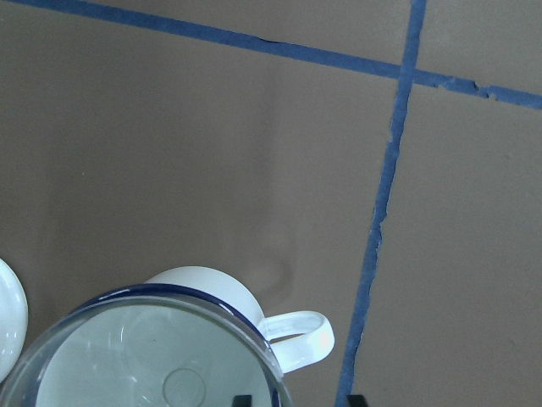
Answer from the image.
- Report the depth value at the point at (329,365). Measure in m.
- 0.262m.
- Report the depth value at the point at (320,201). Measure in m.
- 0.261m.
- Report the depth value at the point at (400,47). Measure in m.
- 0.262m.
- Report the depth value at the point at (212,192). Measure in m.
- 0.259m.
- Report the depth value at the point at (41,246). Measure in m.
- 0.258m.
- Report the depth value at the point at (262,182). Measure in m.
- 0.260m.
